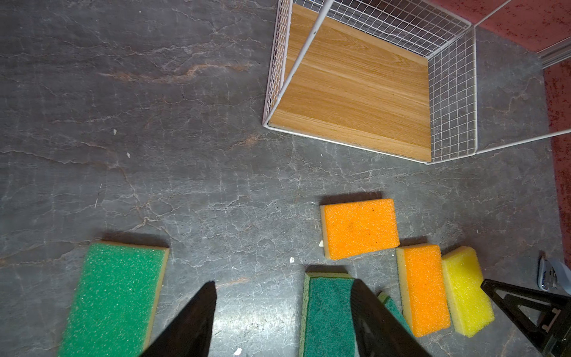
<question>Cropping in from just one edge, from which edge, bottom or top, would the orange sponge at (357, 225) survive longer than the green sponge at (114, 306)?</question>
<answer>bottom</answer>
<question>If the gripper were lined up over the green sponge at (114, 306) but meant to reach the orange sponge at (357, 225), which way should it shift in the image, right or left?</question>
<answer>right</answer>
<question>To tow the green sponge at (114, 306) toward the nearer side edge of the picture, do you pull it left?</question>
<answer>yes</answer>
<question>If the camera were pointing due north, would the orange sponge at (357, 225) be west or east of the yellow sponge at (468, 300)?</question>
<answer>west</answer>
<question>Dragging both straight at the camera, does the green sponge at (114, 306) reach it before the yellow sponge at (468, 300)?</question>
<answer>yes</answer>
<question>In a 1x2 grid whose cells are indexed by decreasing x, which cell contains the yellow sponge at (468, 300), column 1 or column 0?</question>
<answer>column 0</answer>
